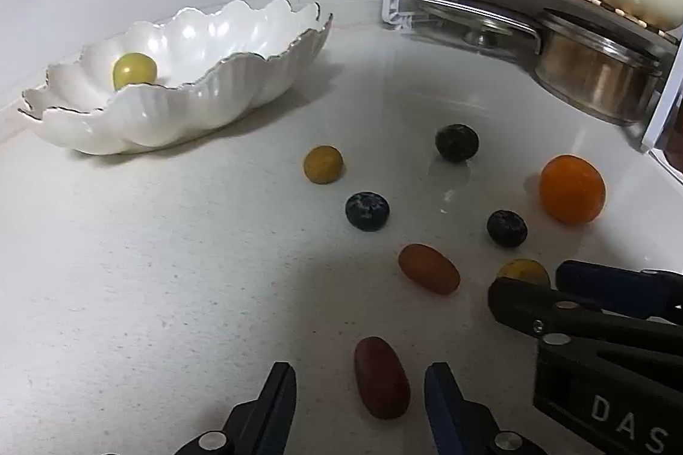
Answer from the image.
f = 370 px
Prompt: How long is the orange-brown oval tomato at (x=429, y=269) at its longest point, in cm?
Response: I'd put the orange-brown oval tomato at (x=429, y=269) at 3.0 centimetres.

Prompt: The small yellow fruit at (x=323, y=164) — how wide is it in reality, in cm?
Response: Just about 2.4 centimetres.

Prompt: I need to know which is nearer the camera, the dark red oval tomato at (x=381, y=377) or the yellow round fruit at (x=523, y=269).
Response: It's the dark red oval tomato.

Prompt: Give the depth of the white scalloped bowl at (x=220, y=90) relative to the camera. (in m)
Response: Its depth is about 0.192 metres.

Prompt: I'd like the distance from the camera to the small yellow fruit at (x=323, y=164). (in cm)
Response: Depth: 20.2 centimetres.

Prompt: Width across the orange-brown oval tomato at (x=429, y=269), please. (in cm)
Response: Close to 1.8 centimetres.

